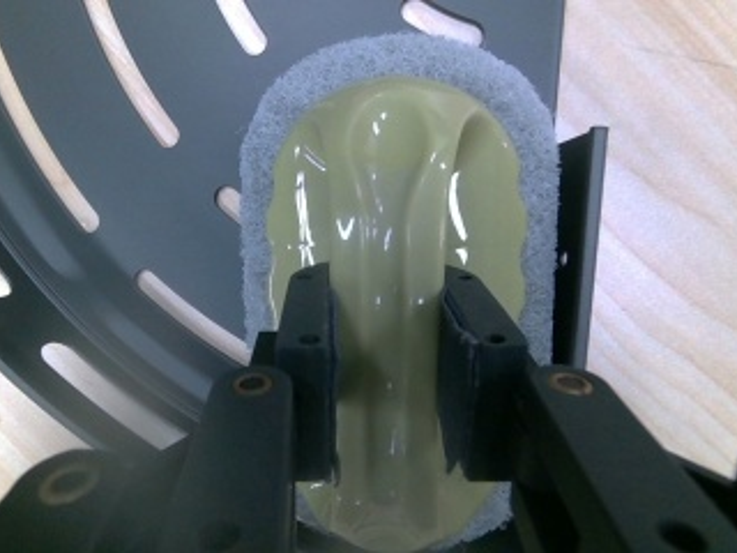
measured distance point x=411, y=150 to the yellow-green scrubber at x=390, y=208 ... 0.5 inches
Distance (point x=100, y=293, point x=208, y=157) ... 2.4 inches
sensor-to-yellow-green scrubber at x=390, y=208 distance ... 3.8 inches
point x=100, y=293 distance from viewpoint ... 6.6 inches
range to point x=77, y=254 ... 6.6 inches
